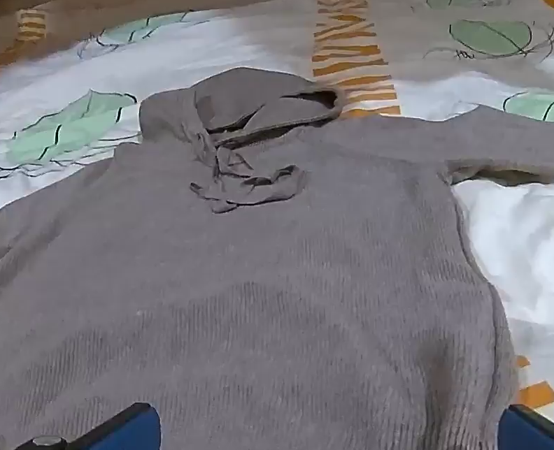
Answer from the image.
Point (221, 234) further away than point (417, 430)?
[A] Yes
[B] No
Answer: A
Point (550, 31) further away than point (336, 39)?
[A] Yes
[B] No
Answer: B
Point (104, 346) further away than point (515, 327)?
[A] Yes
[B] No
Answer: A
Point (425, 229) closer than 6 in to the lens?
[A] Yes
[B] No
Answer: B
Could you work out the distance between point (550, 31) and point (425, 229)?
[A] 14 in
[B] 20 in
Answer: B
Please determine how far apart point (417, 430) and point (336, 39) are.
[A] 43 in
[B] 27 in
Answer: B
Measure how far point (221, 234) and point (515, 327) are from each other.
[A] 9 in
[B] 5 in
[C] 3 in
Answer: A
